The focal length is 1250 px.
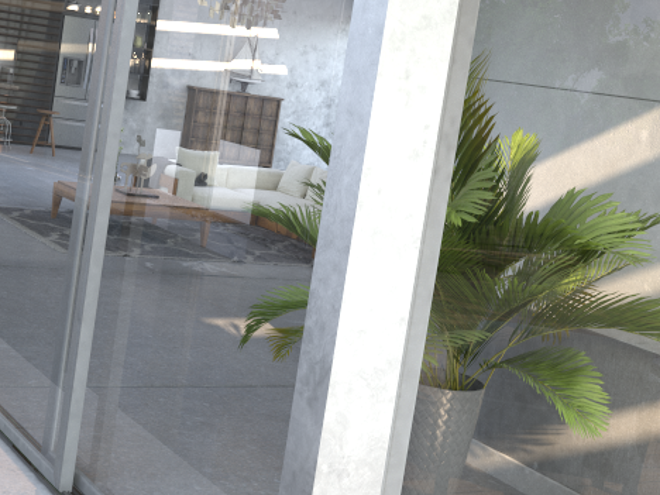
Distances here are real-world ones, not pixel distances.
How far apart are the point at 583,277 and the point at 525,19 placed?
76 cm

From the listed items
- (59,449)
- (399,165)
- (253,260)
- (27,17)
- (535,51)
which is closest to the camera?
(399,165)

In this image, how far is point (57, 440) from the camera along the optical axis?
457cm

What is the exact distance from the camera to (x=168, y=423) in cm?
400

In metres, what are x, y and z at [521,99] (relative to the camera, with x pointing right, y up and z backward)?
(0.50, 0.39, -3.29)

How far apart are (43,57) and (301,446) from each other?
245 centimetres

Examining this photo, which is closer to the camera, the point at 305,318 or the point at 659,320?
the point at 305,318

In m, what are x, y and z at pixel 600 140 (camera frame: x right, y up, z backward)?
(0.74, 0.30, -3.46)

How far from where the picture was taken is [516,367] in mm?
3458

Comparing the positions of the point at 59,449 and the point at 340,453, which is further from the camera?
the point at 59,449

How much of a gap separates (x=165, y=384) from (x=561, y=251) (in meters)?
1.37

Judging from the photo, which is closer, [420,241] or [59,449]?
[420,241]

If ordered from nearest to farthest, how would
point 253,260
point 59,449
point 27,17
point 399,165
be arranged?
point 399,165, point 253,260, point 59,449, point 27,17

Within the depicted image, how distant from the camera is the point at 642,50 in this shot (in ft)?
11.4

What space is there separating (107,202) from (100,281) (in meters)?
0.32

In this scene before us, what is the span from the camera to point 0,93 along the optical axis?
538 centimetres

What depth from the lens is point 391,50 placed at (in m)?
2.97

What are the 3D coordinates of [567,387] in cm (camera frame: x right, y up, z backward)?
(67, -39, -358)

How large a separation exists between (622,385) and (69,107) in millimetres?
2272

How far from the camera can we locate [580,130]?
341 cm

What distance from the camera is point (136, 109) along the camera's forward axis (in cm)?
436

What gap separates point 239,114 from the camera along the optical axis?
3725mm

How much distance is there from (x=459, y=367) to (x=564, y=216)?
51cm
